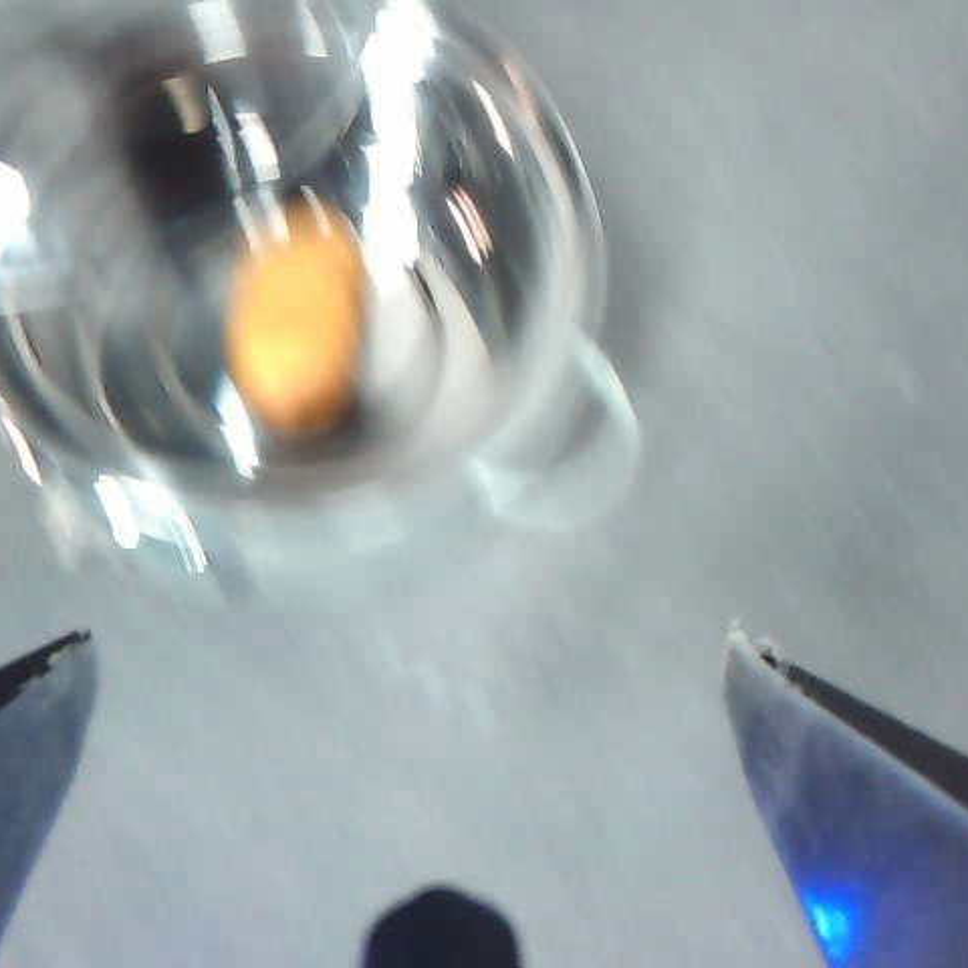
**Question:** From the camera's view, to sweep the potato away from the gripper, do you sweep to the right?
**Answer:** No.

**Question:** If you push the potato sideways from its left side, as seen from the camera, does it move toward the gripper or away from the gripper?
**Answer:** Toward the gripper.

